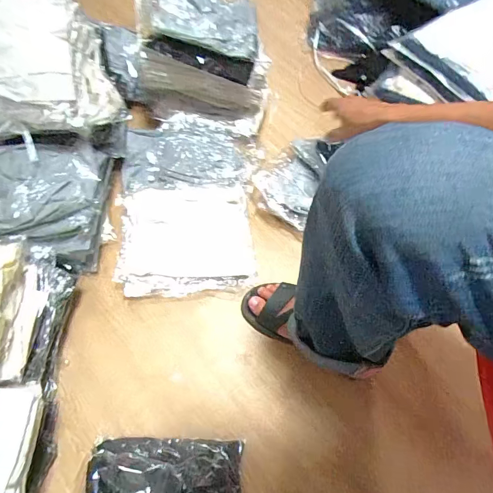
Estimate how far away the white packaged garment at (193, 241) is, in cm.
72.5
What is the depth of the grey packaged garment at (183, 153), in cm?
79.9
